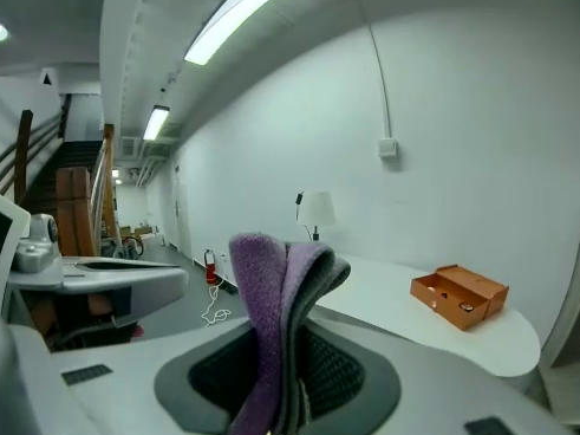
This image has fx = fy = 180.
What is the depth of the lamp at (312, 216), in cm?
92.9
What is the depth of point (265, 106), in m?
1.341
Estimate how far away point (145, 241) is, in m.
4.397
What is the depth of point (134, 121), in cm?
231.5
